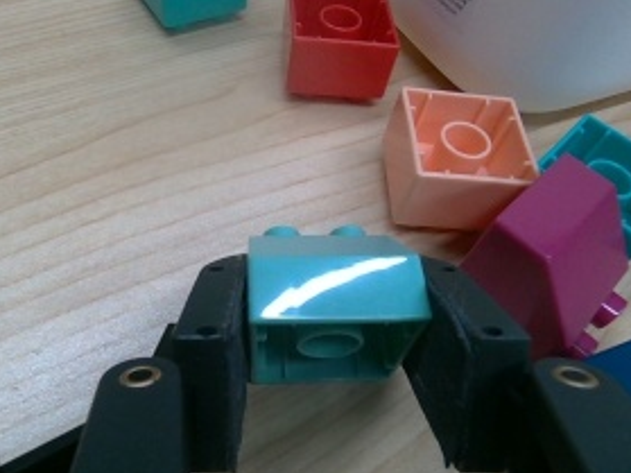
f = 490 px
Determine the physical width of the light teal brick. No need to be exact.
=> 0.03 m.
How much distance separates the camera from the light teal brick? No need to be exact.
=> 0.08 m.
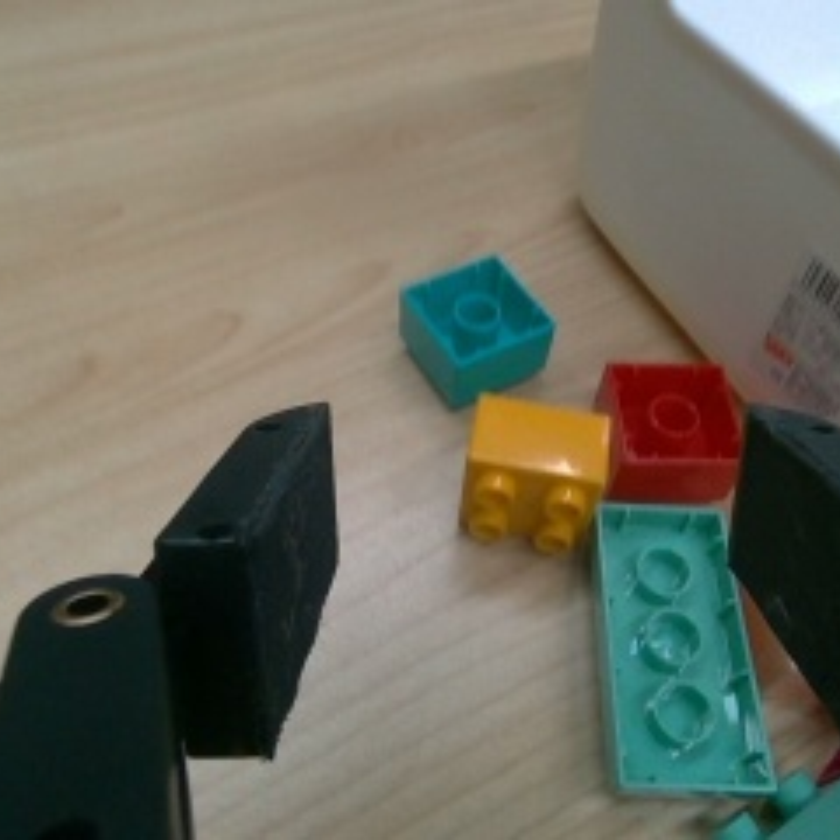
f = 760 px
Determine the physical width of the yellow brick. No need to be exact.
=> 0.03 m.
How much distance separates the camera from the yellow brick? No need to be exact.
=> 0.17 m.
